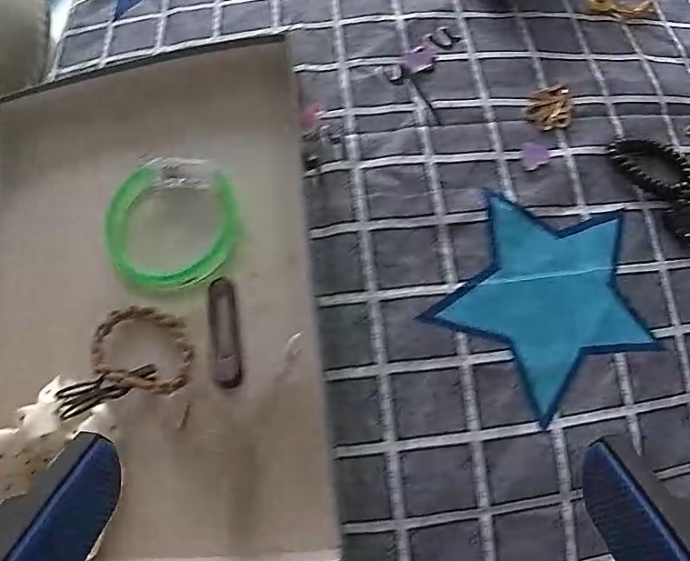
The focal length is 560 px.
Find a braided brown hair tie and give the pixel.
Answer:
(143, 351)

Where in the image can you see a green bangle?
(175, 227)

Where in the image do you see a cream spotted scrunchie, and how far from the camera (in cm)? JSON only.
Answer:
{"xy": [26, 436], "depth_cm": 23.6}

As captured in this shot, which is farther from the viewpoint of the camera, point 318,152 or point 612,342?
point 318,152

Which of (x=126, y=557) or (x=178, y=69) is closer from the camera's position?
(x=126, y=557)

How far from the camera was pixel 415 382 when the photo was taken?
0.925 ft

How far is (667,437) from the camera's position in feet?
0.864

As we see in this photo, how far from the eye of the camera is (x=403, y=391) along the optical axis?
281 mm

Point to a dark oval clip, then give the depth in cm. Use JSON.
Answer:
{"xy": [224, 334], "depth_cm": 28.9}

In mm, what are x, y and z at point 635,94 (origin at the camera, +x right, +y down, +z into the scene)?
(198, -127, 332)

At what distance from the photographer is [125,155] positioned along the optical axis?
1.082ft

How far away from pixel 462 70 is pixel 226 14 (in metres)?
0.175

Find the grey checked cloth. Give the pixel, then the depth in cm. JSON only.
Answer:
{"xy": [554, 498], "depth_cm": 25.9}

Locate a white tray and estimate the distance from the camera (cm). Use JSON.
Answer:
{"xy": [245, 528], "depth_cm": 25.8}

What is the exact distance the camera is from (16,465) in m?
0.236

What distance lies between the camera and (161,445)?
272 mm

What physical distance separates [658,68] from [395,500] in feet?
1.115

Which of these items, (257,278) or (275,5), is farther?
(275,5)

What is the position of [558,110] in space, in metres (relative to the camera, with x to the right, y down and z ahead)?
(0.136, -0.108, 0.329)

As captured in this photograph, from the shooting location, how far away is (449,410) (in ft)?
0.907

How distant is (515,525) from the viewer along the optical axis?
0.256 metres

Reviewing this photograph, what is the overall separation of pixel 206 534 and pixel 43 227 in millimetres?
210

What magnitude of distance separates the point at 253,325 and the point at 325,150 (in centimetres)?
11.3
